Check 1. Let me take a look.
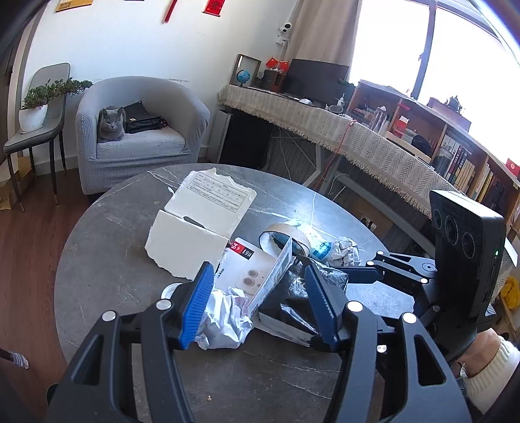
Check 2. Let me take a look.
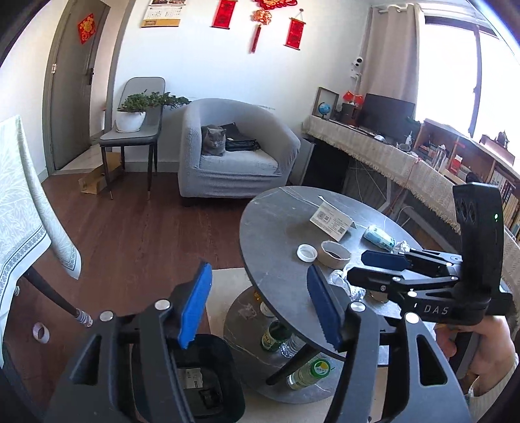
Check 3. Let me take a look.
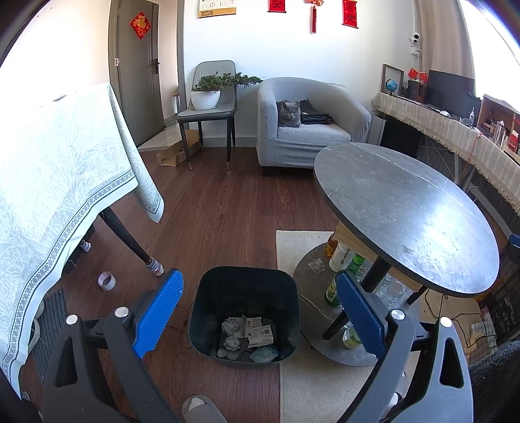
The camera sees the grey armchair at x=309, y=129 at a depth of 1080 millimetres.
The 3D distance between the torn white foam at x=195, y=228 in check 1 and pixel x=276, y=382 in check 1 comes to 147 millimetres.
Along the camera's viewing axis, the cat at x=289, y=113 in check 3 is 1001 millimetres out.
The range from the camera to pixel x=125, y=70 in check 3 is 1362 millimetres.
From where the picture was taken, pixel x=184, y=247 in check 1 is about 167 millimetres away.
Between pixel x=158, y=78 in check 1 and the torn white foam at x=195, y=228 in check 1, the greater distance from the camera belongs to pixel x=158, y=78 in check 1.
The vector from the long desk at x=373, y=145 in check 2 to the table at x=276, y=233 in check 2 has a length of 1090 millimetres.
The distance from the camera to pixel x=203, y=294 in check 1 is 94 millimetres.
